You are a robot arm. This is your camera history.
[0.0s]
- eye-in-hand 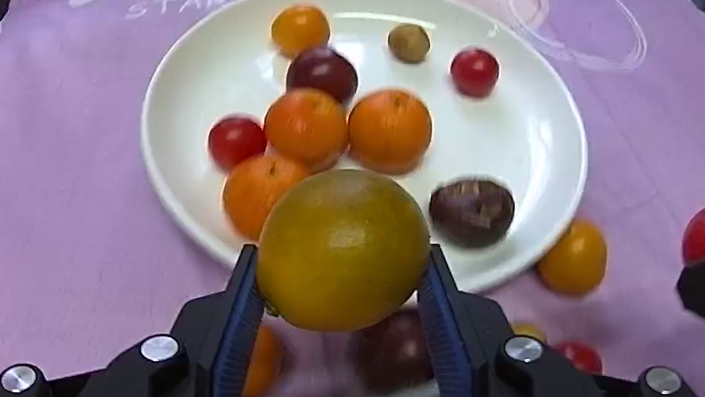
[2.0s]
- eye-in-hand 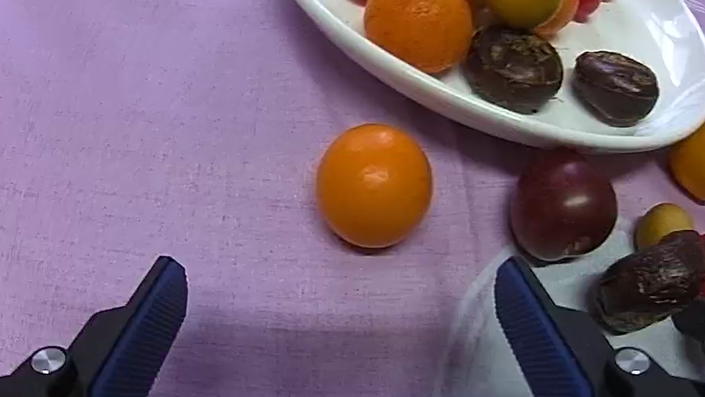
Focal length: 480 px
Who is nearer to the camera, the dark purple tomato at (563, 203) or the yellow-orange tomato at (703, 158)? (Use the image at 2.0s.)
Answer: The dark purple tomato is nearer the lens.
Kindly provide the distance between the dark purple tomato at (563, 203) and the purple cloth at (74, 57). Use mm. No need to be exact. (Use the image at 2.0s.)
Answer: Looks like 203 millimetres.
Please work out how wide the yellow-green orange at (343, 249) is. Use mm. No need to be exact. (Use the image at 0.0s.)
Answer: Just about 39 millimetres.
